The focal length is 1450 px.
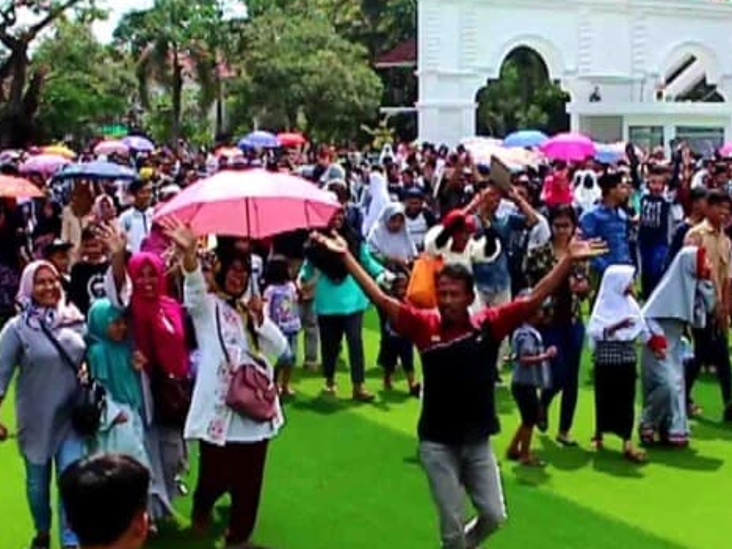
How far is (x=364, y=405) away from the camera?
10698mm

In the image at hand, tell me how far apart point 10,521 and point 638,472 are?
3723mm

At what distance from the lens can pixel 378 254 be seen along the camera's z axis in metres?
11.8

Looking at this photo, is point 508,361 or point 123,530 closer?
point 123,530

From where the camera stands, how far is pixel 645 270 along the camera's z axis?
13.0 m

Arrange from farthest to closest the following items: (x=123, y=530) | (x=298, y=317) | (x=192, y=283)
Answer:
1. (x=298, y=317)
2. (x=192, y=283)
3. (x=123, y=530)

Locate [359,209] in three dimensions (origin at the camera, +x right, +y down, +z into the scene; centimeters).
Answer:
(-7, -74, 1663)

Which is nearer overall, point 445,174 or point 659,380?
point 659,380

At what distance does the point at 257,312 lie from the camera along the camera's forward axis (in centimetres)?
696

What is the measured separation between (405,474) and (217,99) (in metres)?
33.1

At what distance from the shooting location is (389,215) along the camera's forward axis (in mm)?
11763

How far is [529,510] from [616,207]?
355 centimetres

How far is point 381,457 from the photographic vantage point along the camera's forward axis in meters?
9.13

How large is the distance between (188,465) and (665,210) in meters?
6.06

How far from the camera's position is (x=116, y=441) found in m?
6.98

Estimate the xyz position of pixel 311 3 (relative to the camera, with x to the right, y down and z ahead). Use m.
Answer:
(-1.84, -9.16, 49.87)

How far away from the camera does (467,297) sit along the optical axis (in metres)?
6.08

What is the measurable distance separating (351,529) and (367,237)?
216 inches

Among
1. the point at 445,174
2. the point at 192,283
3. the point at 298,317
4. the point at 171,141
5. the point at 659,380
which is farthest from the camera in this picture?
the point at 171,141

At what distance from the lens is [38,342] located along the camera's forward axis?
22.9 feet

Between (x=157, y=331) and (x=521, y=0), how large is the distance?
30107mm

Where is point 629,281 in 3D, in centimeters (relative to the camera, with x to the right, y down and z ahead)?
(167, 4, 914)

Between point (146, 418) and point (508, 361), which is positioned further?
point (508, 361)
